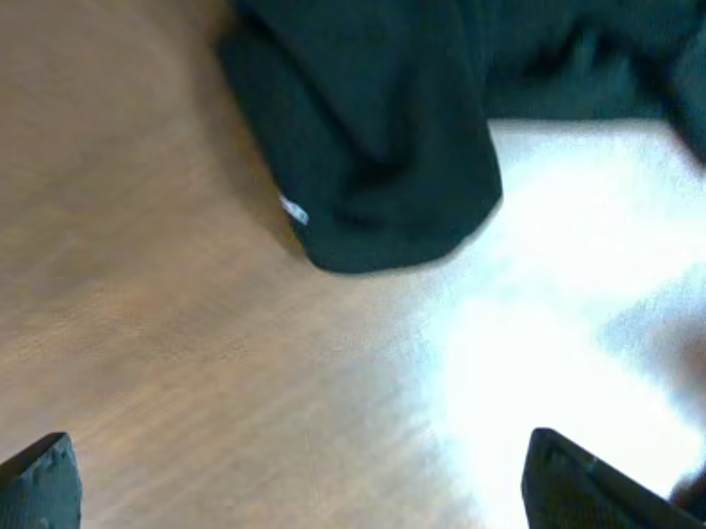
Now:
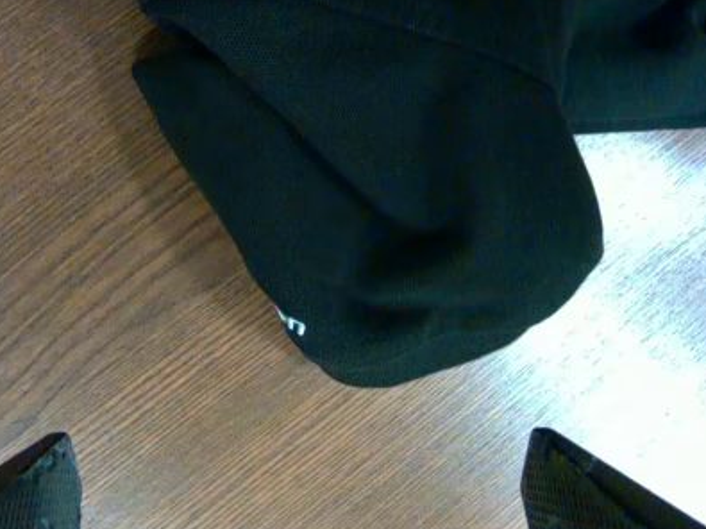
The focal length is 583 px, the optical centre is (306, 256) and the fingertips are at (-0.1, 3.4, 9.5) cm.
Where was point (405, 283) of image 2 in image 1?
[369, 199]
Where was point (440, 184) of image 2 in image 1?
[397, 133]
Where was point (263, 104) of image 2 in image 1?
[296, 71]
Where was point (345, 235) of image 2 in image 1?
[336, 161]
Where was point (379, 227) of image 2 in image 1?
[357, 159]
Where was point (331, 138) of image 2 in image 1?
[335, 94]
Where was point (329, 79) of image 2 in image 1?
[337, 57]
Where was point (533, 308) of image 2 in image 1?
[455, 233]
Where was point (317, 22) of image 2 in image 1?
[333, 22]
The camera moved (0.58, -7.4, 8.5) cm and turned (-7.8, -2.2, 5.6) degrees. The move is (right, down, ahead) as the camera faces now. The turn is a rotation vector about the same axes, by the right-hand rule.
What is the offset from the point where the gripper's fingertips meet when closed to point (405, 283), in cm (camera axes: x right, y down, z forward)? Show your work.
In image 1: (369, 199)
Lens distortion: small
With the camera's turn undone = (369, 199) rotated by (7.8, 2.2, -5.6) degrees = (384, 110)
Parallax in y = 110 - 283 = -173 px
Pixels from centre = 110 - 256 = -146 px
Depth = (focal length · move down - pixels from centre · move ahead) / parallax = (583 · (-7.4) - (-146) · 8.5) / (-173) = (-4314.2 - (-1241)) / (-173) = -3073.2 / (-173) = 17.8 cm
Right of the camera = (x - centre x) · depth / focal length = (405 - 306) · 17.8 / 583 = 3.0 cm
Down from the camera = (y - centre y) · depth / focal length = (283 - 256) · 17.8 / 583 = 0.8 cm
From the fingertips = (right, down, depth) - fingertips = (3.0, 0.8, 17.8) - (-0.1, 3.4, 9.5) = (3.1, -2.6, 8.3) cm
Between the fingers? no
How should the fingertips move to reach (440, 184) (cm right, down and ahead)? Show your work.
In image 1: (397, 133)
Lens distortion: small
With the camera's turn undone = (397, 133) rotated by (7.8, 2.2, -5.6) degrees = (407, 36)
Parallax in y = 36 - 184 = -148 px
Pixels from centre = 36 - 256 = -220 px
Depth = (focal length · move down - pixels from centre · move ahead) / parallax = (583 · (-7.4) - (-220) · 8.5) / (-148) = (-4314.2 - (-1870)) / (-148) = -2444.2 / (-148) = 16.5 cm
Right of the camera = (x - centre x) · depth / focal length = (440 - 306) · 16.5 / 583 = 3.8 cm
Down from the camera = (y - centre y) · depth / focal length = (184 - 256) · 16.5 / 583 = -2.0 cm
From the fingertips = (right, down, depth) - fingertips = (3.8, -2.0, 16.5) - (-0.1, 3.4, 9.5) = (3.9, -5.4, 7.0) cm
Between the fingers? no
